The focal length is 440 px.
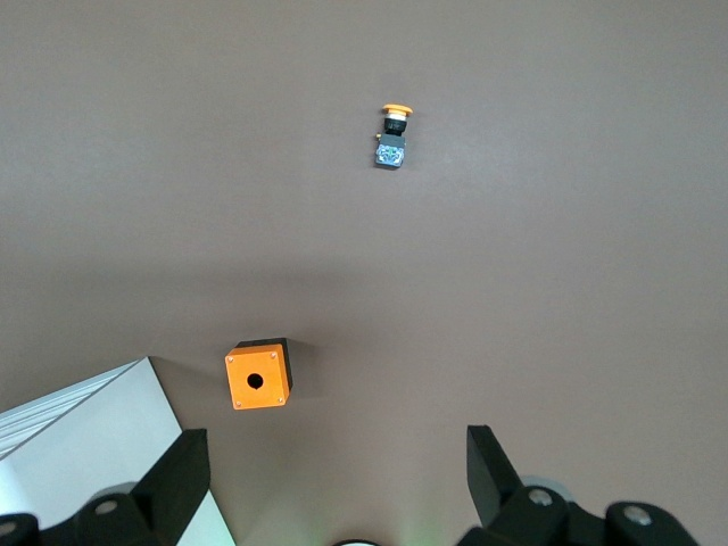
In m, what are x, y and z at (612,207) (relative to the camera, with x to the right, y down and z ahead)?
(0.340, -0.093, 0.605)

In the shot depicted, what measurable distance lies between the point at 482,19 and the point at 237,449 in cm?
70.7

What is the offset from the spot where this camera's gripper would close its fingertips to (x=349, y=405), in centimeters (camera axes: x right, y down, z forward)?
(-1.5, 13.7, 49.9)

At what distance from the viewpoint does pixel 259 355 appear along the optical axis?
58.7cm

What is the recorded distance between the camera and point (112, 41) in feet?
1.908

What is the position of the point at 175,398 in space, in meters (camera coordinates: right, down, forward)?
(-0.290, 0.188, 0.665)

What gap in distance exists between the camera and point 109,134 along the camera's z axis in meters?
0.602

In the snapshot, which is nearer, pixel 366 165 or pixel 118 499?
pixel 118 499

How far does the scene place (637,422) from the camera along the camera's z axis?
65.7 cm

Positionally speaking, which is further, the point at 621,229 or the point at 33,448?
the point at 621,229

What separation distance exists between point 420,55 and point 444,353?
41.2 centimetres

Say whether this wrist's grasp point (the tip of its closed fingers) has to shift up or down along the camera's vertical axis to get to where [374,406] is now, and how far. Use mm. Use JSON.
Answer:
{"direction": "down", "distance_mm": 139}

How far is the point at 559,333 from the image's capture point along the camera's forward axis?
63.7 centimetres

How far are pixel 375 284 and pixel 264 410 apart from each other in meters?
0.257

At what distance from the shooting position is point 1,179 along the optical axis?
2.015 ft

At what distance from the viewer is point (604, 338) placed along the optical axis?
63.7 cm

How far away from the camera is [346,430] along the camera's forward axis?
2.197 feet

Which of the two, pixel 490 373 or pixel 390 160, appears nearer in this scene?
pixel 390 160

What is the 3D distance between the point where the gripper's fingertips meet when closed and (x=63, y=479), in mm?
416

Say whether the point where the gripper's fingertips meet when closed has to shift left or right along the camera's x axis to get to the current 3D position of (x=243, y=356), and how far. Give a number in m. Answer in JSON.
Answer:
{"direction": "left", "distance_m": 0.153}

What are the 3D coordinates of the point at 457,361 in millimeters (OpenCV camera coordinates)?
(134, 127, 647)

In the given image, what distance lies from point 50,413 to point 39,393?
0.222 metres

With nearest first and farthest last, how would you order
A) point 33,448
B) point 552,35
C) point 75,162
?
1. point 33,448
2. point 552,35
3. point 75,162

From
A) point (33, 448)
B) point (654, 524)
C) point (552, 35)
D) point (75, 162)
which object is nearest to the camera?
point (654, 524)

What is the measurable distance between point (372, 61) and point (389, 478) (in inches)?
23.92

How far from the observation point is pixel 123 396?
1.852ft

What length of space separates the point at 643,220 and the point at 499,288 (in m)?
0.218
